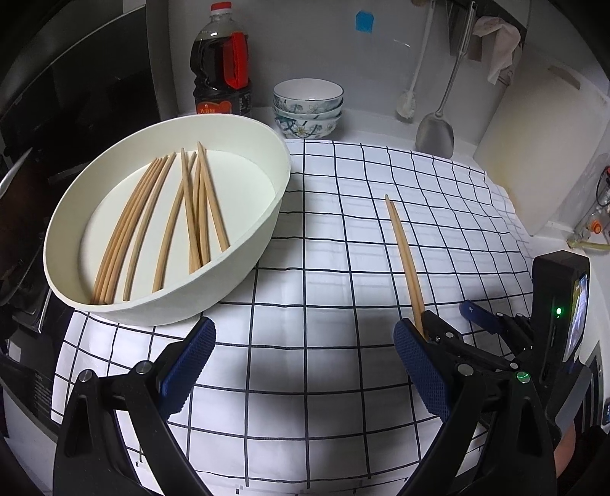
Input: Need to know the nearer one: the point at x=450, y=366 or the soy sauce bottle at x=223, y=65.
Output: The point at x=450, y=366.
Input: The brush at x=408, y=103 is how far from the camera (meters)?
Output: 0.37 meters.
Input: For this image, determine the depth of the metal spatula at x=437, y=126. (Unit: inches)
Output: 14 inches.
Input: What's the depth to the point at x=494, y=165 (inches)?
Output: 16 inches.
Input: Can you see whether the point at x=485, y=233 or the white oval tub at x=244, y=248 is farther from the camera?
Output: The point at x=485, y=233.
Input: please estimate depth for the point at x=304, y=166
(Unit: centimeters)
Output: 32 centimeters.
